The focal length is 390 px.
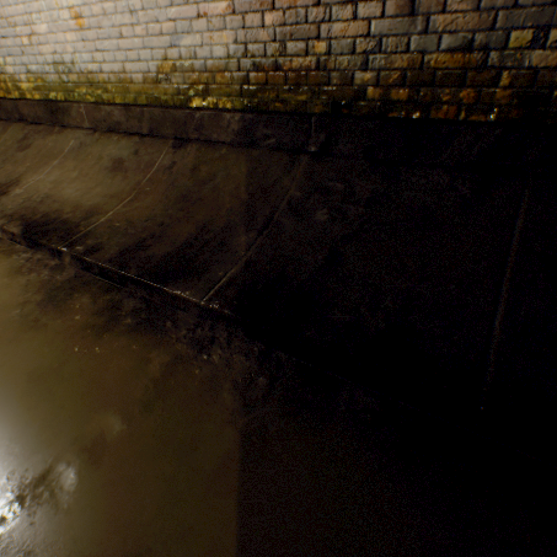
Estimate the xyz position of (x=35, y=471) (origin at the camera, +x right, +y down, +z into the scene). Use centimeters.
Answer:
(-93, 73, 146)

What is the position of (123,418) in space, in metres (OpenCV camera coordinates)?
(-0.66, 0.58, 1.64)

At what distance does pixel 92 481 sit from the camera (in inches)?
56.6

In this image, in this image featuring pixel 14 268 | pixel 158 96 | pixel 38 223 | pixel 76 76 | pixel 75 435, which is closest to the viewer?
pixel 75 435

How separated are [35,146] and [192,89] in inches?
80.8

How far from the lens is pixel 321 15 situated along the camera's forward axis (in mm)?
2319

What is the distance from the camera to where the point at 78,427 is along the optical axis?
1.61 meters

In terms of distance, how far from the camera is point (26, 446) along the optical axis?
154 cm

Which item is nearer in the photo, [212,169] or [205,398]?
[205,398]

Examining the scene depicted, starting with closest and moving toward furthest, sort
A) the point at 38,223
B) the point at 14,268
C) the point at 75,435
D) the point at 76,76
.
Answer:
the point at 75,435 < the point at 14,268 < the point at 38,223 < the point at 76,76

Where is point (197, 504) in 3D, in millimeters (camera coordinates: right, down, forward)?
(-284, 758, 1382)

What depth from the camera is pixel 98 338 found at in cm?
201

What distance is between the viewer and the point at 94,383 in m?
1.78

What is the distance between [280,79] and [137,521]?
2616 millimetres

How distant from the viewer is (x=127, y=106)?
336cm

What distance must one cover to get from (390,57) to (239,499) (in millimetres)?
2371

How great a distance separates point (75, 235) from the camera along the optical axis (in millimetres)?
2635

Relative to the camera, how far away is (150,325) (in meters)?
2.08

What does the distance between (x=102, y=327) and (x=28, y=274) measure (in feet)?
2.95

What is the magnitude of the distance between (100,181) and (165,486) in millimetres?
2618

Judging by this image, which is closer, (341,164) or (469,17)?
(469,17)

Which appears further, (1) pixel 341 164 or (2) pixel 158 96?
(2) pixel 158 96

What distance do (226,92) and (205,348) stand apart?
2.03 m
